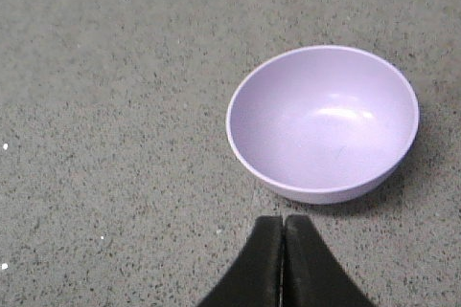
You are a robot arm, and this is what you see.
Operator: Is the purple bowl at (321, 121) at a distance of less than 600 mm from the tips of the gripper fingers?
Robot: yes
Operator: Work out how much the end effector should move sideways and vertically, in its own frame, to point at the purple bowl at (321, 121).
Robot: right 34 mm, down 58 mm
